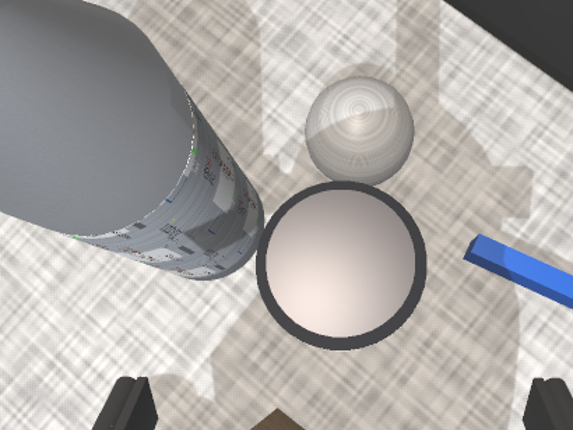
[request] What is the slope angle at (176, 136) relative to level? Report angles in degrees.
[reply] 90
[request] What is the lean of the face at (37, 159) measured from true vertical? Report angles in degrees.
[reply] 26
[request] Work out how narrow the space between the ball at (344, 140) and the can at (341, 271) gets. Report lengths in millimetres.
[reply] 29
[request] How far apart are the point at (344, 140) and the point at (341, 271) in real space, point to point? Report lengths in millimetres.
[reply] 110
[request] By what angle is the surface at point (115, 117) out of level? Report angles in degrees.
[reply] 64
